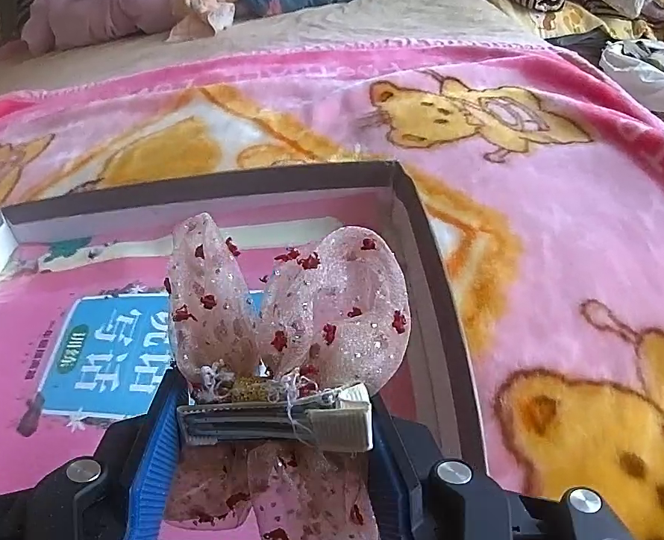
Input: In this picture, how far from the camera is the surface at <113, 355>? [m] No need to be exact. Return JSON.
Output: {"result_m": 0.22}
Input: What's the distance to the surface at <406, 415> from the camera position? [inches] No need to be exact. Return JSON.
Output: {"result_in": 7}
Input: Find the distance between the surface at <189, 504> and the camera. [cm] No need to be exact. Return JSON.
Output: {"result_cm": 11}
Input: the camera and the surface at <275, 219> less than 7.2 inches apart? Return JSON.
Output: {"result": false}
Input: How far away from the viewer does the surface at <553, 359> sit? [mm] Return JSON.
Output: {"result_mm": 203}
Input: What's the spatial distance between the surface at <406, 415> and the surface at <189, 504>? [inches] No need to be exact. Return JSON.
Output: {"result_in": 4}
